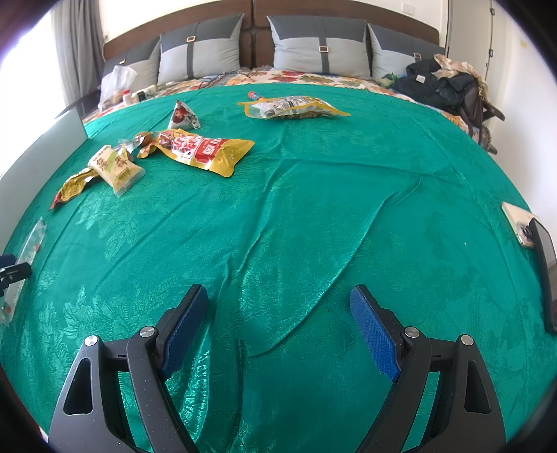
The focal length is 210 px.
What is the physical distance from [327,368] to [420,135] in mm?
355

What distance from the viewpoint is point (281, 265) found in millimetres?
131

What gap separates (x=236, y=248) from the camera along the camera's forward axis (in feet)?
0.460

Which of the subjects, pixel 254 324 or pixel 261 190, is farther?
pixel 261 190

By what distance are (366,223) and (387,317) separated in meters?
0.086

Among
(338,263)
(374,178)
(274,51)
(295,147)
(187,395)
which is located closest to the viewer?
(187,395)

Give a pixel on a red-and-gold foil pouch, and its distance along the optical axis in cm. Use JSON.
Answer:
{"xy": [202, 150], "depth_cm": 19.0}

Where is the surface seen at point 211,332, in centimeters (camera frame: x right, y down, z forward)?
(-3.5, 5.6, 10.5)

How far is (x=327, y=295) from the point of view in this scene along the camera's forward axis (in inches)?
4.63

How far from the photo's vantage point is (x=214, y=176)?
0.632ft

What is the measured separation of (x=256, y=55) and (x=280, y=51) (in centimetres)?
20.1

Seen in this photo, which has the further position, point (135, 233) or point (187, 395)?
point (135, 233)

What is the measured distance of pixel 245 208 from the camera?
0.538 ft

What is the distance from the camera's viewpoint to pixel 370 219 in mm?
153

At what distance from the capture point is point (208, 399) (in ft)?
0.262

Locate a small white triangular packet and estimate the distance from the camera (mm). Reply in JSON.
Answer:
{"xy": [183, 117], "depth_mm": 257}

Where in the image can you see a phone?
(519, 223)

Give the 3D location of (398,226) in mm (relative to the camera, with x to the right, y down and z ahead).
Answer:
(96, -3, 148)

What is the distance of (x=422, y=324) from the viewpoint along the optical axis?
100 millimetres

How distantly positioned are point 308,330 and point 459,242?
152 millimetres
